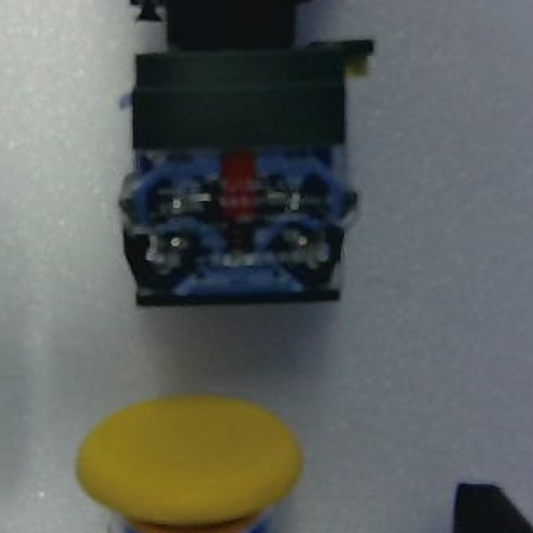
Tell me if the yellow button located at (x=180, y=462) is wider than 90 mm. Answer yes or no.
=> no
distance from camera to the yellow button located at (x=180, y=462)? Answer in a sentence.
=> The yellow button located at (x=180, y=462) sits about 136 mm away.
